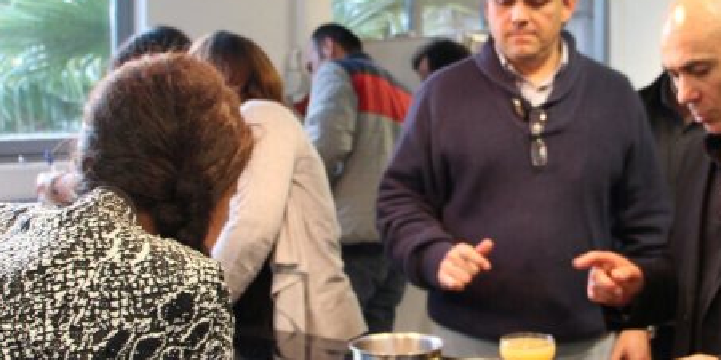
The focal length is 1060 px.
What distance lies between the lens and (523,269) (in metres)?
2.31

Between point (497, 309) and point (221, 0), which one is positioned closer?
point (497, 309)

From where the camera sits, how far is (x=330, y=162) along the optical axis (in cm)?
391

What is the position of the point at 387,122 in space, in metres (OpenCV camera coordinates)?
(0.10, -0.21, 3.96)

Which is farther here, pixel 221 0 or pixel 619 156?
pixel 221 0

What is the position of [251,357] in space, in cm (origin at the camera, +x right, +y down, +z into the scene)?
(-21, 35, 210)

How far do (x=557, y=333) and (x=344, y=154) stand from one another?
5.68ft

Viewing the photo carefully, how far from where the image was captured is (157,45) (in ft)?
8.59

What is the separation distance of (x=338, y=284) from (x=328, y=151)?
1179 mm

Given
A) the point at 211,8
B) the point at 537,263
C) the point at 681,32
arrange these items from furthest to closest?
the point at 211,8
the point at 537,263
the point at 681,32

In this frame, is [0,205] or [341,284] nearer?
[0,205]

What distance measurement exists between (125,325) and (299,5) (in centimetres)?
383

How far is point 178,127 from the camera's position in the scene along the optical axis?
137 cm

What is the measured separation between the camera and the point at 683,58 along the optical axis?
182 cm

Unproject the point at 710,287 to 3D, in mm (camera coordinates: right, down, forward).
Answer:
(611, 187, 1794)

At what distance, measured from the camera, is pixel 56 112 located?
4.15 metres

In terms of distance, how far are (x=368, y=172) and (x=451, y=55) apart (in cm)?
68

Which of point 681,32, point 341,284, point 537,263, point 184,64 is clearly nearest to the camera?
point 184,64

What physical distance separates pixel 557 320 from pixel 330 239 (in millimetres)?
682

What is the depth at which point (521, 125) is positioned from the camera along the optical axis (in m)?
2.37

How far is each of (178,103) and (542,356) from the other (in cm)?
78

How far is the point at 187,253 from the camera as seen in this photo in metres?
1.16

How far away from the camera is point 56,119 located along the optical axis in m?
4.15
